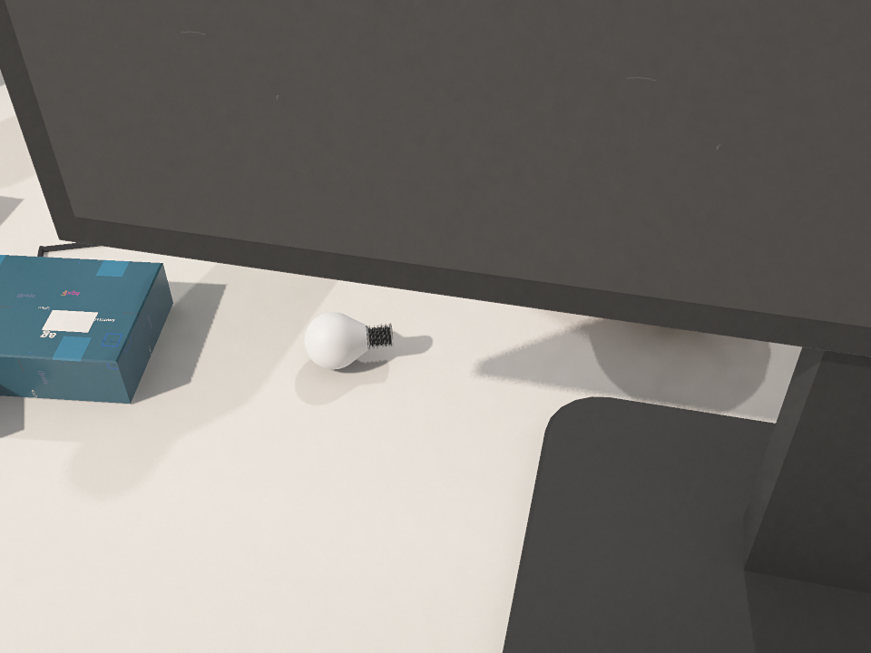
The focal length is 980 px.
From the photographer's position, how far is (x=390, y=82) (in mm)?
248

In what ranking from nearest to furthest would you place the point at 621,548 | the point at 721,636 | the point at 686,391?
the point at 721,636 < the point at 621,548 < the point at 686,391

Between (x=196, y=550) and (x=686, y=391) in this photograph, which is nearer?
(x=196, y=550)

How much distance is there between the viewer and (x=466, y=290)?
0.291 meters

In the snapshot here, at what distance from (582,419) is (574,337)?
0.062 m

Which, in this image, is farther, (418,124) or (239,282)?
(239,282)

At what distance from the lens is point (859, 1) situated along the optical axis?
209 millimetres

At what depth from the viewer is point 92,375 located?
0.433 m

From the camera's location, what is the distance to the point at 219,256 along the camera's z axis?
0.304 metres

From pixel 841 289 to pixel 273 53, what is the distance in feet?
0.528

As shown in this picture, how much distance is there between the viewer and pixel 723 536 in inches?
14.91

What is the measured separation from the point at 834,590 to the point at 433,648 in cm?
14.9

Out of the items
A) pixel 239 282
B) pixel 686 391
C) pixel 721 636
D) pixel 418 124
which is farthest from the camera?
pixel 239 282

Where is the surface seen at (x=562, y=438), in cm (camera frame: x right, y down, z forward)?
(5.4, 4.7, 41.5)

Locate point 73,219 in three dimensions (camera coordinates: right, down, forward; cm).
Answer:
(-11.3, -3.4, 30.8)

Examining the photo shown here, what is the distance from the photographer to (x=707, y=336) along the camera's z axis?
47.4cm

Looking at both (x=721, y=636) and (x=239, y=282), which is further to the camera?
(x=239, y=282)

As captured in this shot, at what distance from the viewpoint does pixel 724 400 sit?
0.444m

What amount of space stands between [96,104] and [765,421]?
1.008 feet

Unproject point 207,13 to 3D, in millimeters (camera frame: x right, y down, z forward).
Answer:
(-57, -79, 247)

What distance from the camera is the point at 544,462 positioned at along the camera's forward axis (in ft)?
1.331

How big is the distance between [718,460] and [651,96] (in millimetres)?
214

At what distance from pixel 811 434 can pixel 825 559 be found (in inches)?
2.62
